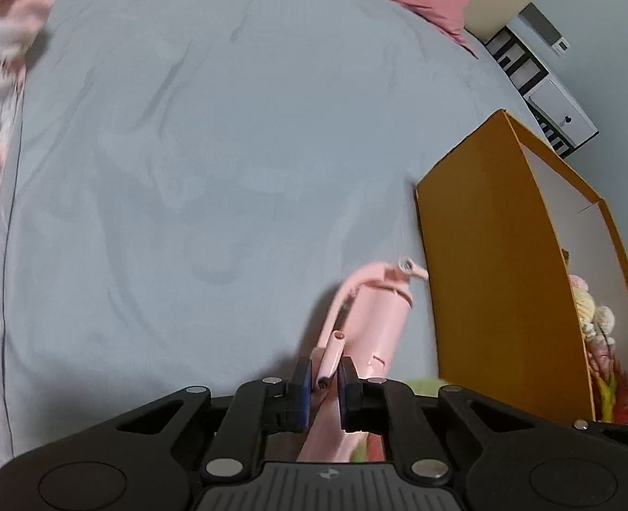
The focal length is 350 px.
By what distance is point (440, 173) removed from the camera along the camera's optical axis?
0.314 metres

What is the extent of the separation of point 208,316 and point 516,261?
0.656ft

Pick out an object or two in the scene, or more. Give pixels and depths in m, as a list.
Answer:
- grey-blue bed [214,167]: 0.254 m
- orange box [481,270]: 0.238 m

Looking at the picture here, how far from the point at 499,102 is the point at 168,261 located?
81.4cm

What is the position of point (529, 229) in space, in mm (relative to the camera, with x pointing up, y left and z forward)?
(21, -142, 206)

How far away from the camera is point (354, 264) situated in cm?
26.9

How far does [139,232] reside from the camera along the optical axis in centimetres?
20.7

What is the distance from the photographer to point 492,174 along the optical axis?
0.818ft

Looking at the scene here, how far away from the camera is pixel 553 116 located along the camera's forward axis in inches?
37.02

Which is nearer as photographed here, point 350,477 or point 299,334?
point 350,477

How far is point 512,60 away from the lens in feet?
3.435

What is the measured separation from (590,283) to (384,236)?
0.866 feet

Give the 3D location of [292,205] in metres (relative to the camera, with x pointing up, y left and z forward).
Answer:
(0.038, 0.016, 0.270)

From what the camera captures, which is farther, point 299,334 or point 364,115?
point 364,115

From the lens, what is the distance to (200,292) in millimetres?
208

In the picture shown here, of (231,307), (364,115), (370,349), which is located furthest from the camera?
(364,115)

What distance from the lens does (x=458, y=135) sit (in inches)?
19.19

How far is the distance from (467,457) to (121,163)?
25.7cm
